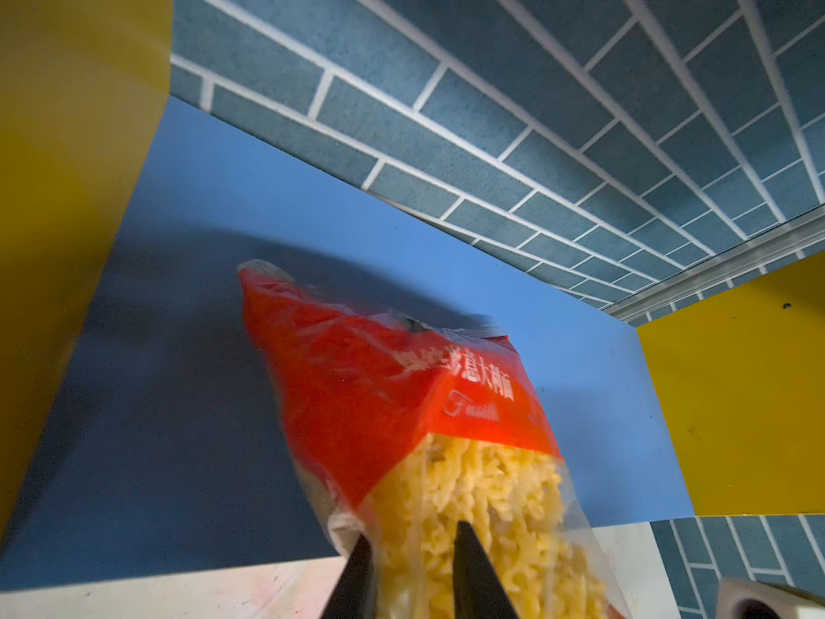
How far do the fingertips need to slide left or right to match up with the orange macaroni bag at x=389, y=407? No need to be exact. left 7 millimeters
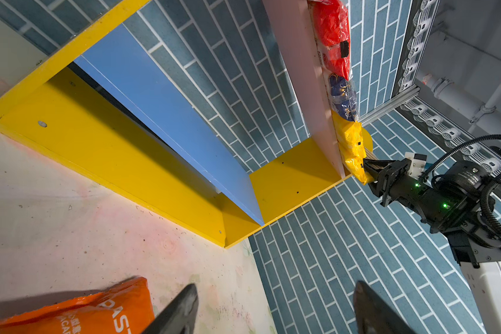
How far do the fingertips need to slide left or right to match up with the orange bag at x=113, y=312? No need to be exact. left 181 millimeters
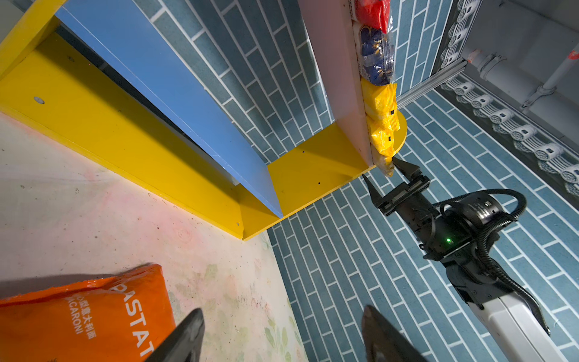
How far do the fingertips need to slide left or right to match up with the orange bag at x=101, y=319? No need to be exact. left 171 millimeters
